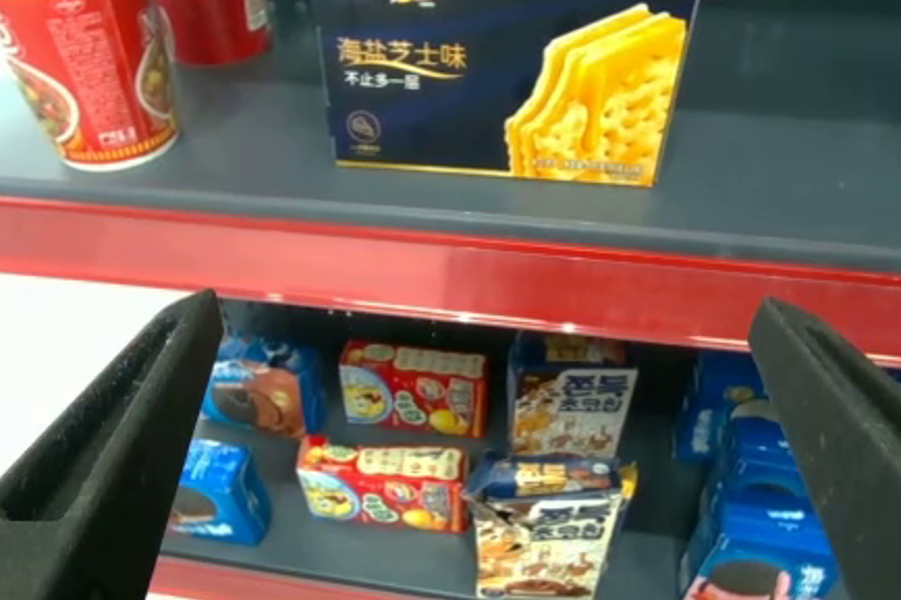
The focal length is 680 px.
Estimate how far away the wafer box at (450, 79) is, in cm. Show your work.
Physical size ~ 16.7 cm
Edge pixels: (324, 79), (677, 79)
Size in pixels = 677 - 324 = 353 px
Distance = focal length * physical size / size in pixels = 680 * 16.7 / 353 = 32.2 cm
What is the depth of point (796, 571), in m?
0.525
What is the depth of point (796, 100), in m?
0.391
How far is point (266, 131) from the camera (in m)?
0.398
